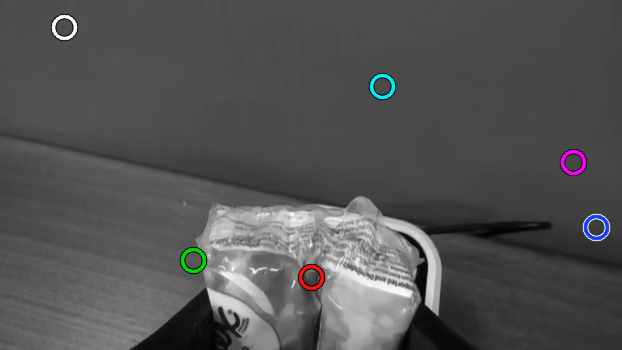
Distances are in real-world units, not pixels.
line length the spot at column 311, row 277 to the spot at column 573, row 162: 225 mm.
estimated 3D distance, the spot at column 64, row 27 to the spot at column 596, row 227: 442 mm.
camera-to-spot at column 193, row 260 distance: 257 mm.
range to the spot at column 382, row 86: 207 mm.
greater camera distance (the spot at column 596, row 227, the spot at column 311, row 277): The spot at column 596, row 227.
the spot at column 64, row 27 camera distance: 246 mm.
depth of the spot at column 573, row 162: 208 mm.
